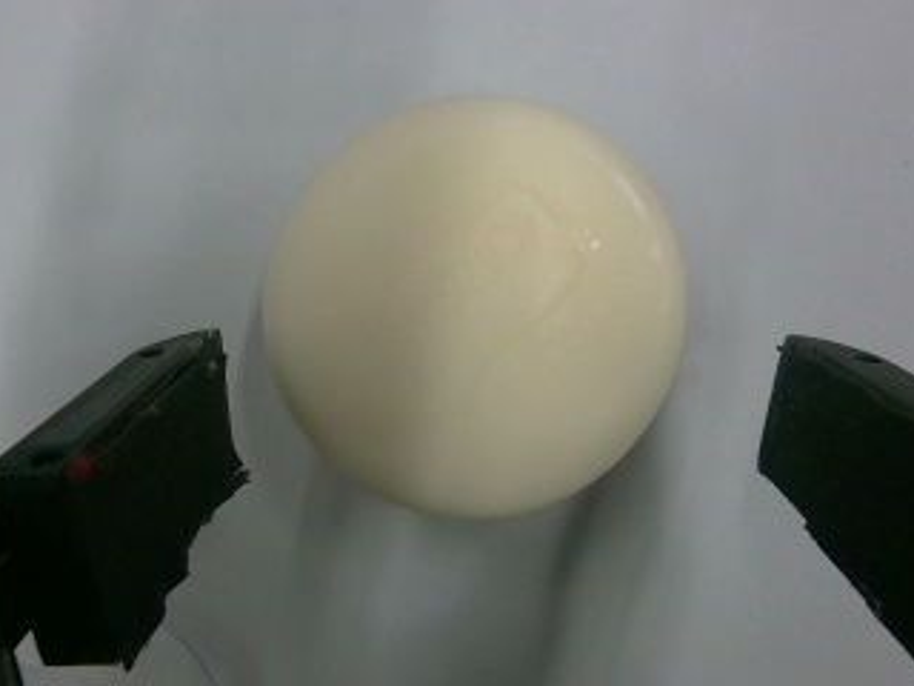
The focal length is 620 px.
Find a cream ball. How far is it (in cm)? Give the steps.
Position in the image: (475, 284)
Endpoints: (327, 456), (626, 157)
Size in the image = sqrt((626 - 327)^2 + (456 - 157)^2) = 423 px
True size: about 6.4 cm
Distance from the camera = focal length * true size / size in the image = 620 * 6.4 / 423 = 9.4 cm
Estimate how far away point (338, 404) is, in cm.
9.1
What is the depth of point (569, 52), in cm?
12.8
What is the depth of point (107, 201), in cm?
13.1
